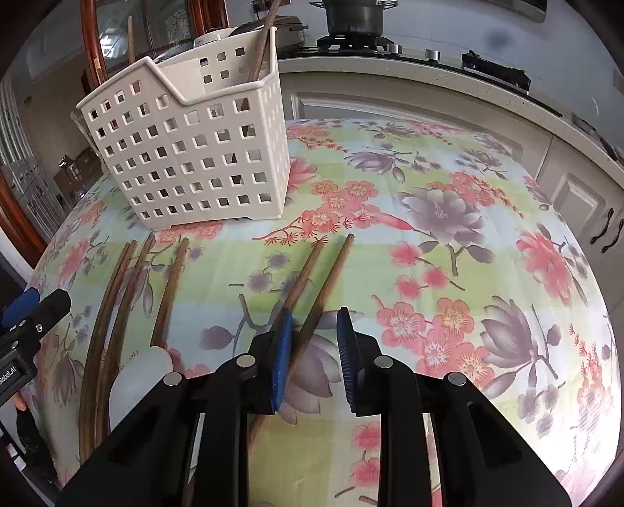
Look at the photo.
Operator: Please report the distance between the lens and the point at [307, 133].
a: 449 mm b: 206 mm c: 304 mm
Robot: c
Operator: I'd like the distance from the camera to the point at [213, 302].
a: 99 mm b: 217 mm c: 147 mm
Robot: c
Operator: Between the point at [144, 235] and the point at [307, 133], what's the distance?
a: 245 mm b: 478 mm
Robot: a
Operator: In terms of distance to the camera, which is greater: the point at [461, 153] or the point at [208, 72]?
a: the point at [461, 153] b: the point at [208, 72]
Robot: a
Operator: How far away from the viewer does the point at [144, 235] sit?
a: 625 mm b: 427 mm c: 292 mm d: 199 mm
Robot: d
Operator: How far from the camera would you say the point at [428, 246] is?
a: 508 mm b: 162 mm c: 900 mm d: 287 mm
Robot: b
